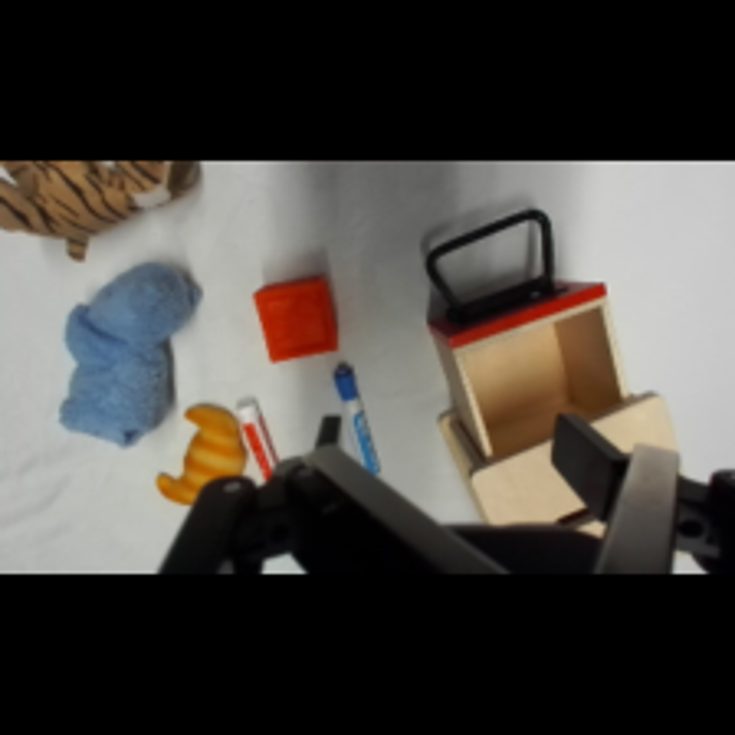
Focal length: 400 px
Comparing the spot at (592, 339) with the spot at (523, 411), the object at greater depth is the spot at (523, 411).
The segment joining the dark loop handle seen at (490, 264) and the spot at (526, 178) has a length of 7.5 centimeters.
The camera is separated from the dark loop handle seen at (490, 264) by 36.1 centimeters.
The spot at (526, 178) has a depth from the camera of 34.1 centimeters.
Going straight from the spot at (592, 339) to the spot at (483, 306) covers 8.8 centimeters.
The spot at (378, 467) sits 41.4 centimeters from the camera.
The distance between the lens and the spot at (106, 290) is 30.5 centimeters.
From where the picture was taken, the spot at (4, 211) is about 27.8 centimeters away.
